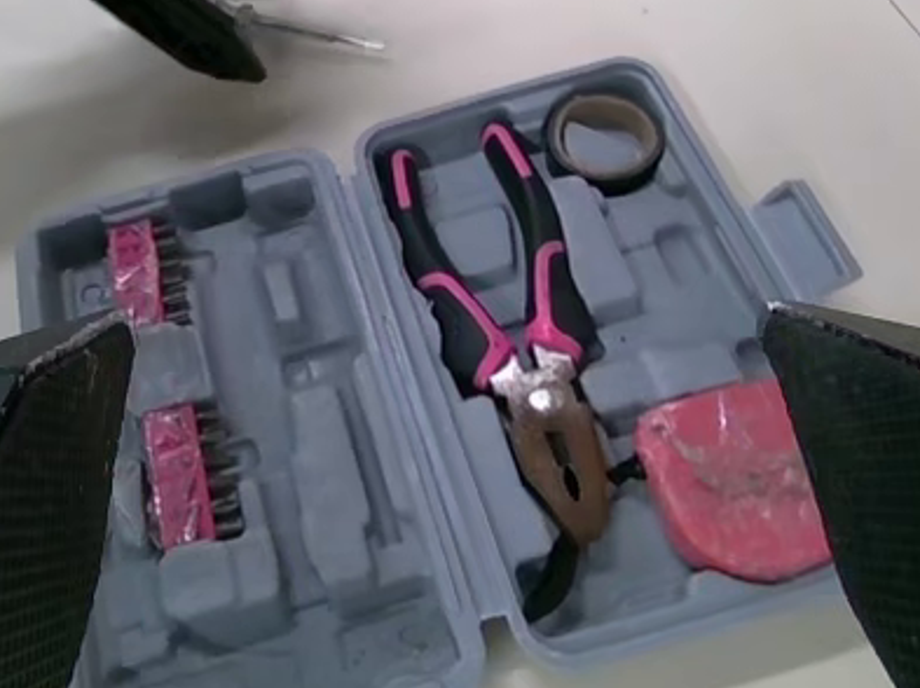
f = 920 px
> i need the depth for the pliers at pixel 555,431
28.1 cm
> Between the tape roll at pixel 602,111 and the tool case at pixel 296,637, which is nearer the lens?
The tool case
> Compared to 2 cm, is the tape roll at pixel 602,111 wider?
Yes
